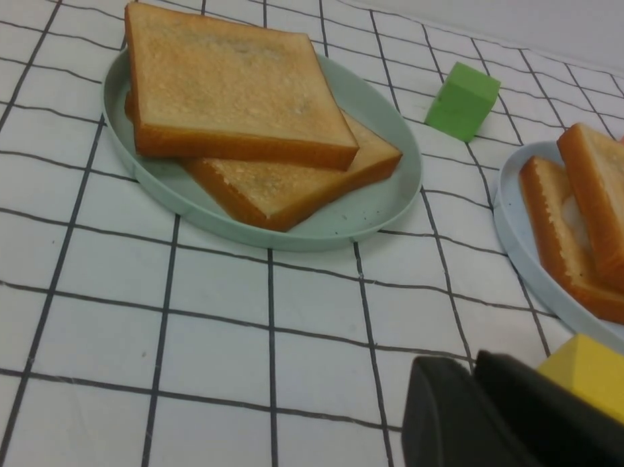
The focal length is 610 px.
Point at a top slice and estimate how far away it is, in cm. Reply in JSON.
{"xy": [234, 102], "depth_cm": 31.8}
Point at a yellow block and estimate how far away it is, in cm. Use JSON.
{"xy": [592, 371], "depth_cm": 25.6}
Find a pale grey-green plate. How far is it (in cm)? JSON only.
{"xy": [353, 217], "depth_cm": 33.2}
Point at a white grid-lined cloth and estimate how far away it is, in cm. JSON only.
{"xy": [49, 339], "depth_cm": 23.8}
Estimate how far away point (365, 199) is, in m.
0.34
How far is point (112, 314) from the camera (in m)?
0.25
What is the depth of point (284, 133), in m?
0.31
